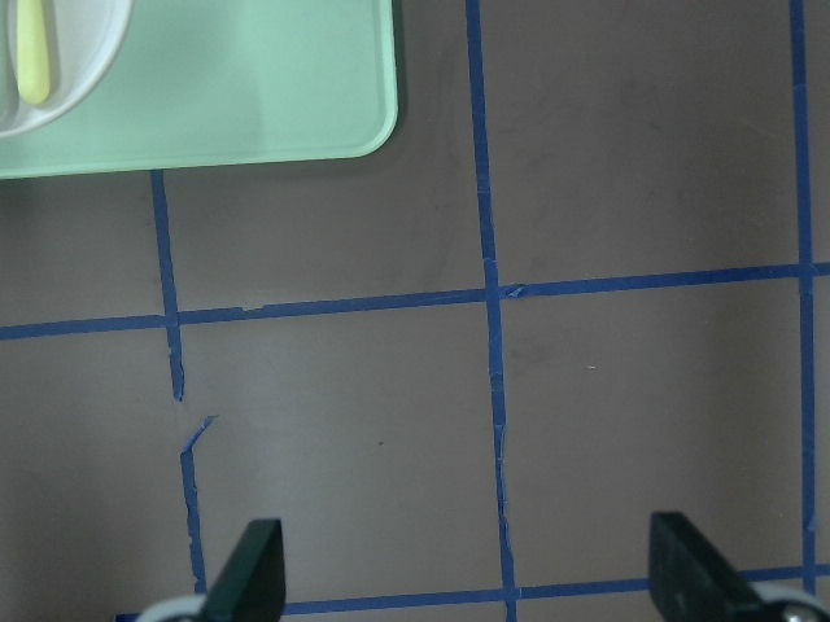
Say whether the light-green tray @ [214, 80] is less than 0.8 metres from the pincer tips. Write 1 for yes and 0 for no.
1
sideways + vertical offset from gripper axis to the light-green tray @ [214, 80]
left by 0.163 metres, then up by 0.197 metres
